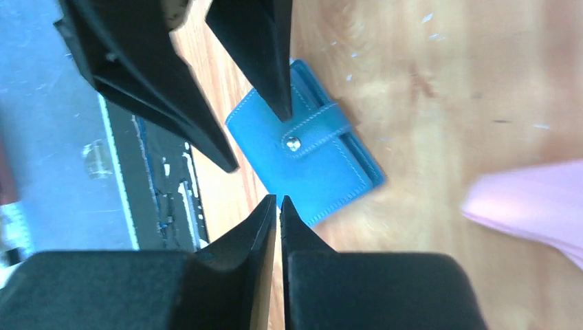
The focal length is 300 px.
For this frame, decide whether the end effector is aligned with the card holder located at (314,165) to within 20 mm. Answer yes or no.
No

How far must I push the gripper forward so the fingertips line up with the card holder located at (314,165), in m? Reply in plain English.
The remaining forward travel before the fingers are even with the card holder located at (314,165) is 0.045 m.

